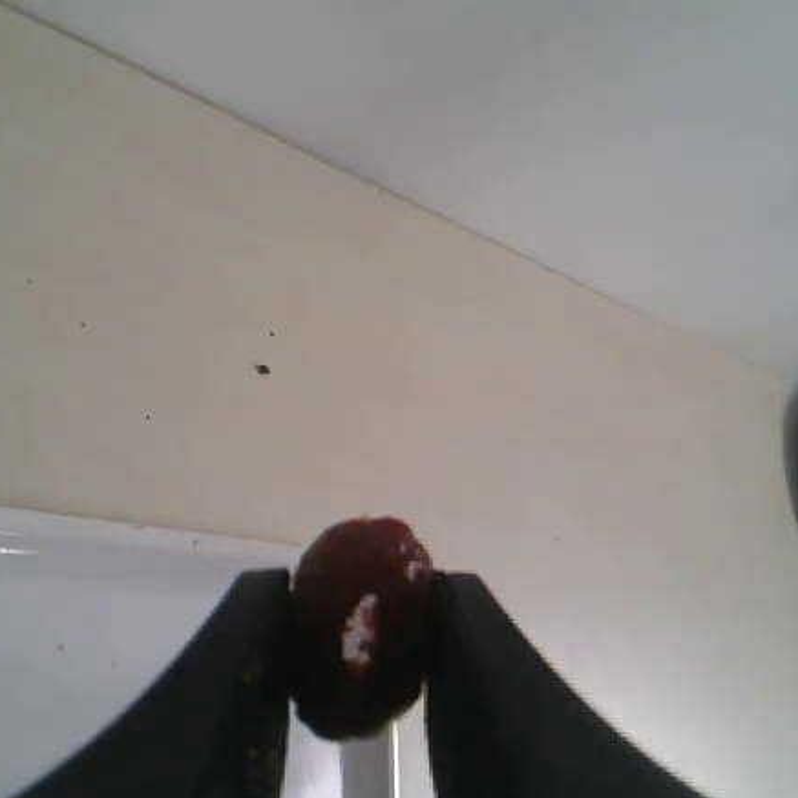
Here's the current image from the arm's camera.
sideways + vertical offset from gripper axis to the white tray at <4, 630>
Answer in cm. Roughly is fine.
Go 10 centimetres to the left and 8 centimetres down.
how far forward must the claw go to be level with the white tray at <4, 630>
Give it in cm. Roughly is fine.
Looks like 11 centimetres.
